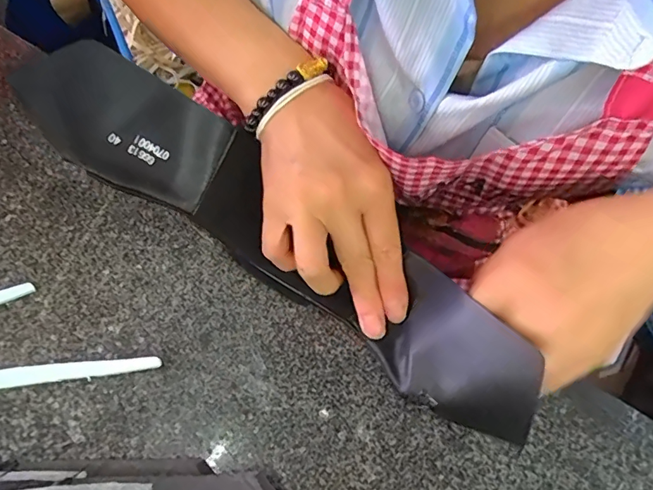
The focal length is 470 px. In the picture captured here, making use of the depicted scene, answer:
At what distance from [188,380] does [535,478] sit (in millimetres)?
203

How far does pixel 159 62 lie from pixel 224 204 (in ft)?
3.58

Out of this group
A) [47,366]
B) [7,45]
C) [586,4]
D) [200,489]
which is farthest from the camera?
[7,45]

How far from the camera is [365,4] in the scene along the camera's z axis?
0.841ft

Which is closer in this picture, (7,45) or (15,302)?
(15,302)

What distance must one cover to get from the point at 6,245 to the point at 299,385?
0.21 m

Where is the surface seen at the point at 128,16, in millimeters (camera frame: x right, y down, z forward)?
(-497, -573, 1159)

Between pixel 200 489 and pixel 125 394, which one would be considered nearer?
pixel 200 489

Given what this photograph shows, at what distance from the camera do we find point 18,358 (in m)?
0.27

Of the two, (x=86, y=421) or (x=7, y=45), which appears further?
(x=7, y=45)

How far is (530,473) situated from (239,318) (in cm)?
18.8

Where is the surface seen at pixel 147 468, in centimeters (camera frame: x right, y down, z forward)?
(-9.5, 11.8, 24.2)

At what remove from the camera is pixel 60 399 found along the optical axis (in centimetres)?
25.9

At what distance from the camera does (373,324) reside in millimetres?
279

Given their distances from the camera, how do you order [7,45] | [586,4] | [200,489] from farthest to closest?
[7,45] → [200,489] → [586,4]

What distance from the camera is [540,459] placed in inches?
10.52

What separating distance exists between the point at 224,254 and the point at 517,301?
0.18 meters

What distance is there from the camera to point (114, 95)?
0.889ft

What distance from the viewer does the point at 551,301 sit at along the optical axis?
231 mm

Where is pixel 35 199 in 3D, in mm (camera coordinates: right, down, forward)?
(-197, -31, 310)

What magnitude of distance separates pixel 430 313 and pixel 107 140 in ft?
0.69

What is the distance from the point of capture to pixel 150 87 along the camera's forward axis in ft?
0.96

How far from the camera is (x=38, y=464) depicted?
24.2cm
